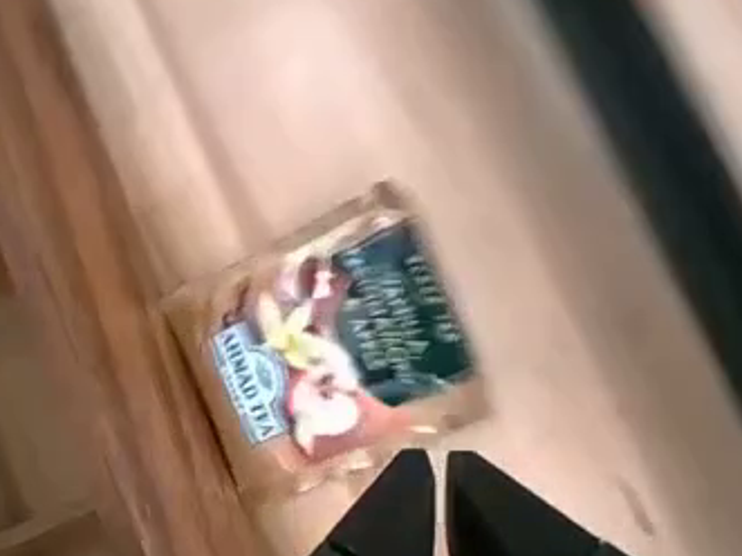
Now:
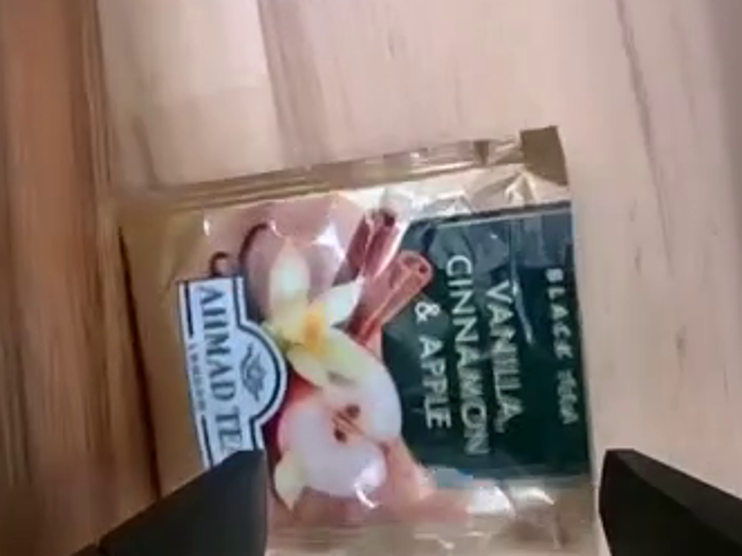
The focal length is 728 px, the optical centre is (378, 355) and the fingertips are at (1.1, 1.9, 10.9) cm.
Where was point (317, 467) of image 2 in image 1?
[319, 421]
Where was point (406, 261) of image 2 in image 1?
[331, 280]
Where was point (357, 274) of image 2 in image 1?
[305, 298]
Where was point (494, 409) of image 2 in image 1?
[408, 348]
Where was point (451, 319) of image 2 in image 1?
[366, 304]
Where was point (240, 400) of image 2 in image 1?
[261, 394]
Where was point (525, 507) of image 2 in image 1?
[447, 404]
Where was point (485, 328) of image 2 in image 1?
[387, 303]
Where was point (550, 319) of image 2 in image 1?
[418, 285]
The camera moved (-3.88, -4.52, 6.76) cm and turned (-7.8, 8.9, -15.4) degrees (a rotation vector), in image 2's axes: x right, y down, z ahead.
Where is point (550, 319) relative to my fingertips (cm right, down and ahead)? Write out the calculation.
Match in image 1: (418, 285)
Lens distortion: small
With the camera's turn undone = (418, 285) rotated by (7.8, -8.9, 15.4) degrees = (337, 182)
Shift in x = 337 - 550 = -213 px
Pixels from centre = 337 - 378 = -41 px
Depth = (focal length * move right - pixels from centre * move ahead) / shift = (728 * (-3.88) - (-41) * 6.76) / (-213) = (-2824.64 - (-277.16)) / (-213) = -2547.48 / (-213) = 12.0 cm
Right of the camera = (x - centre x) * depth / focal length = (550 - 378) * 12.0 / 728 = 2.8 cm
Down from the camera = (y - centre y) * depth / focal length = (319 - 355) * 12.0 / 728 = -0.6 cm
From the fingertips = (right, down, depth) - fingertips = (2.8, -0.6, 12.0) - (1.1, 1.9, 10.9) = (1.7, -2.5, 1.1) cm
Between the fingers? no
